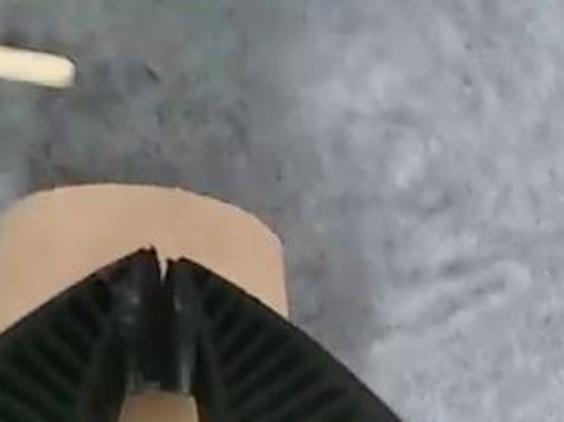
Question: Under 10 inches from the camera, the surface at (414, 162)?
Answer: Yes

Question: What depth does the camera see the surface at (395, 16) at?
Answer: 7.1 inches

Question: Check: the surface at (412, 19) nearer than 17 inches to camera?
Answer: Yes

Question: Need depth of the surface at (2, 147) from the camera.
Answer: 6.5 inches

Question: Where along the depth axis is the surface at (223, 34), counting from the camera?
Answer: 6.7 inches

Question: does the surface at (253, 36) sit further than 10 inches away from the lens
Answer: No

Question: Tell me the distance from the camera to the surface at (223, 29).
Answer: 6.7 inches

